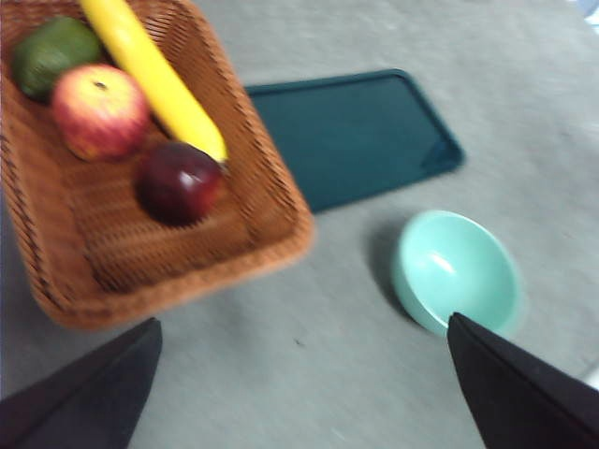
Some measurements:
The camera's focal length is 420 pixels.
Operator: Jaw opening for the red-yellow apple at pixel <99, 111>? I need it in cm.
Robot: 6.7 cm, roughly.
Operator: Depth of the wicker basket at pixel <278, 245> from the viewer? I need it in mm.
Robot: Looks like 326 mm.
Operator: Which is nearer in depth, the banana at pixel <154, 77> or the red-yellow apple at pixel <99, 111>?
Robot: Closer: the red-yellow apple
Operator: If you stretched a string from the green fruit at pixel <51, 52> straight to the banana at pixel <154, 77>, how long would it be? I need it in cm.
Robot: I'd say 7.7 cm.
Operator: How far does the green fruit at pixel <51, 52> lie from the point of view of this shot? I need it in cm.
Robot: That's 33.5 cm.
